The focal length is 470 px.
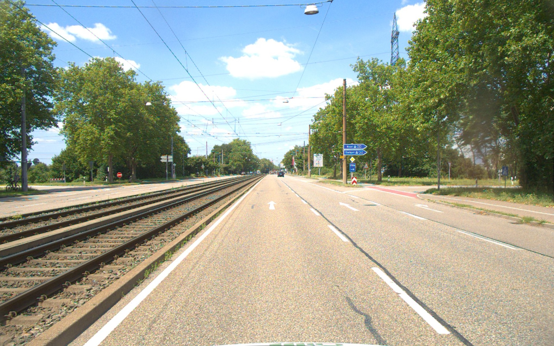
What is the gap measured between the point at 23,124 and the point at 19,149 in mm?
3827

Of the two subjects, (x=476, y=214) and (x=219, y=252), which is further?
(x=476, y=214)

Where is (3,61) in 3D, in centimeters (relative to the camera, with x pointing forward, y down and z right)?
(4352, -970, -2592)

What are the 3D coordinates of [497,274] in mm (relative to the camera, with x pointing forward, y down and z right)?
(7175, 1532, 3330)

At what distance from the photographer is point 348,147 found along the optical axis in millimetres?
50175

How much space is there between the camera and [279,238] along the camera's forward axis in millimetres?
10512

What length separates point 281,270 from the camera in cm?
723

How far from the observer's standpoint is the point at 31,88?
1724 inches

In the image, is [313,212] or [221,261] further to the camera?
[313,212]

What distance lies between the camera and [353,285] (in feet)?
20.9

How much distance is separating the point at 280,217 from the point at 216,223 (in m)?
2.67

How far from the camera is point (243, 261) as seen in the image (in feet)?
25.9

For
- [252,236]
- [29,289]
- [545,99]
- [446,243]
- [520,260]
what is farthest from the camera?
[545,99]

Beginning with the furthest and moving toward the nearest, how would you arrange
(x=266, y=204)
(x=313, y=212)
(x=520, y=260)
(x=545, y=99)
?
(x=545, y=99) → (x=266, y=204) → (x=313, y=212) → (x=520, y=260)

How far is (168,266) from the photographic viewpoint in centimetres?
742

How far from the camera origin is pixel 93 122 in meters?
67.8

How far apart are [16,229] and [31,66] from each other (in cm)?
3693

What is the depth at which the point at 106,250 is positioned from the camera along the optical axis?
9.38 metres

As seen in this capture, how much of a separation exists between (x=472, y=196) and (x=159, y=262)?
23.6 meters

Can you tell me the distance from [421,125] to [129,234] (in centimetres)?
2220

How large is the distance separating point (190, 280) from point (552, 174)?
31675 millimetres

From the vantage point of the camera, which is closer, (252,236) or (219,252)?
(219,252)

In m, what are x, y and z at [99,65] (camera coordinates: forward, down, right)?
(65.88, -14.17, -25.71)
